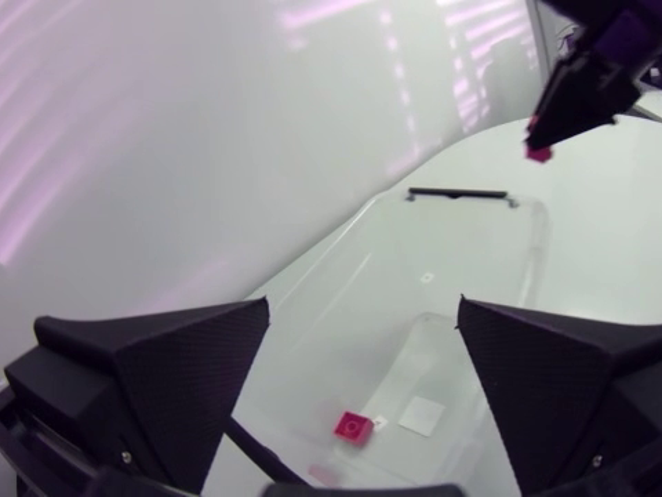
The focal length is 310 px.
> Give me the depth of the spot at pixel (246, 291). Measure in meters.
0.61 m
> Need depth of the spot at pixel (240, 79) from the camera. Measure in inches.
19 in
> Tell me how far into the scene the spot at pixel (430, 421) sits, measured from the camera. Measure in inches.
11 in
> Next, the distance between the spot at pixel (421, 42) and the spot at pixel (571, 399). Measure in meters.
0.85 m
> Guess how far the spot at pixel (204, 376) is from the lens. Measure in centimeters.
7 cm
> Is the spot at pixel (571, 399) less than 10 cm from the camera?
yes
